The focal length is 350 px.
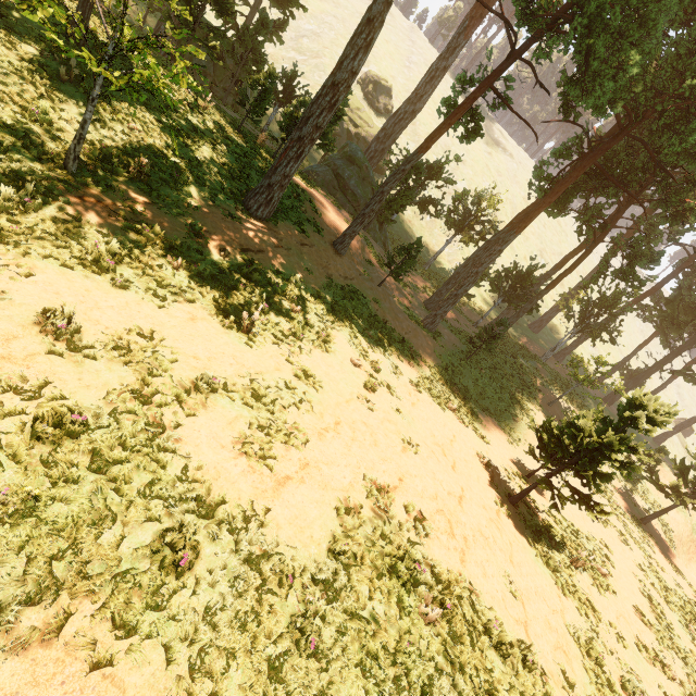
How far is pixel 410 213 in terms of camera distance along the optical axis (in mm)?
41469

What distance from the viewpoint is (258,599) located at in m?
4.62

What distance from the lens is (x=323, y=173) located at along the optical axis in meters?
28.1

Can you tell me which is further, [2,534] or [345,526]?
[345,526]

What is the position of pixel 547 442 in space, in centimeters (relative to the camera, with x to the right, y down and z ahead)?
(701, 330, 1223)

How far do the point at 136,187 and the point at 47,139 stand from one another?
2167mm

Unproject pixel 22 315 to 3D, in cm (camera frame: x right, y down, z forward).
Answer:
(-539, -53, 576)

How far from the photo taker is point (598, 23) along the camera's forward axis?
45.0 feet

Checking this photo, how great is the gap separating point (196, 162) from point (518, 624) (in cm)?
1733

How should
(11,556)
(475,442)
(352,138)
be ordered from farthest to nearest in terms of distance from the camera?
(352,138) > (475,442) > (11,556)

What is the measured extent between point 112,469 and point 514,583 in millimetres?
9729

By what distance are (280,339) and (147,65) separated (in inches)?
327

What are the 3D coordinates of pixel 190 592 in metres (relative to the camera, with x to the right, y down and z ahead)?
(-1.91, 2.97, 4.23)

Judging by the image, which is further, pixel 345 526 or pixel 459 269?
pixel 459 269

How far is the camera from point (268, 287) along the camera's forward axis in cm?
1217

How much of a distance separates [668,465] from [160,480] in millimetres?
45660

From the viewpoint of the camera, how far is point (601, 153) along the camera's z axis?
1881 cm

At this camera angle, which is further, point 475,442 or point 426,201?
point 426,201

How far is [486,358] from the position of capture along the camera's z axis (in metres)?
26.5

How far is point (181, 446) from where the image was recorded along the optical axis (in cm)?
555

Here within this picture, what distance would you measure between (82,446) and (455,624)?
6768 mm

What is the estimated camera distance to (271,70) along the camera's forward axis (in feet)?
56.9

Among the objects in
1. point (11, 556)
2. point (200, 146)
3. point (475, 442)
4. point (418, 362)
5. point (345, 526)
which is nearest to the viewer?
point (11, 556)
